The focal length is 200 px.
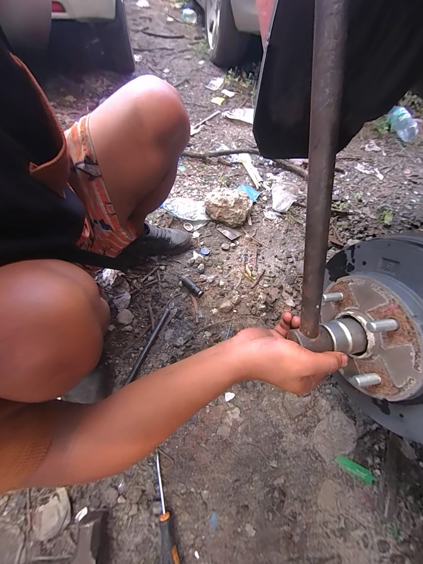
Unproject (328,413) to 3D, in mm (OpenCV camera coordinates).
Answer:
(270, 304, 463)

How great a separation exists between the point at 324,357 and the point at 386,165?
123.7cm

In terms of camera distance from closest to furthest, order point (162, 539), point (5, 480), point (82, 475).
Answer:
point (5, 480) → point (82, 475) → point (162, 539)

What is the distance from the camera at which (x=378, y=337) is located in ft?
0.72

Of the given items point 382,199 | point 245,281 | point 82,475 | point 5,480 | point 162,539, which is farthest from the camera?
point 382,199

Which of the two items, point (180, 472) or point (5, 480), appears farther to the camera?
point (180, 472)

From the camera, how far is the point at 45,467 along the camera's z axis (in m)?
0.20

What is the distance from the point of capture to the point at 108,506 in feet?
1.28

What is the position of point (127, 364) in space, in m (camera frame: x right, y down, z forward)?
(-0.218, 0.215, 0.523)

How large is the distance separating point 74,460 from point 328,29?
0.42 metres

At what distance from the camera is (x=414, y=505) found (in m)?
0.40

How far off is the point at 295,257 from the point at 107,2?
1.51m

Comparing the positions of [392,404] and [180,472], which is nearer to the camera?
[392,404]

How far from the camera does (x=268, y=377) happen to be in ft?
0.72

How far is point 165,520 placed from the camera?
37.5 centimetres

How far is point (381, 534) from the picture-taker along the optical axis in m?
0.38

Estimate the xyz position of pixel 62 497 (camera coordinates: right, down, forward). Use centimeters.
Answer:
(-29.4, 42.6, 39.8)

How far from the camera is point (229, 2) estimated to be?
117.4 centimetres

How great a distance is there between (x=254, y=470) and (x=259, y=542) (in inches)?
4.05

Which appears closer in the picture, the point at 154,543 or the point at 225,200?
the point at 154,543

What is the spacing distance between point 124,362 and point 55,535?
1.019 feet

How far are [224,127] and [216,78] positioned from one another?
0.58 metres

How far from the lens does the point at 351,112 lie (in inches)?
12.59
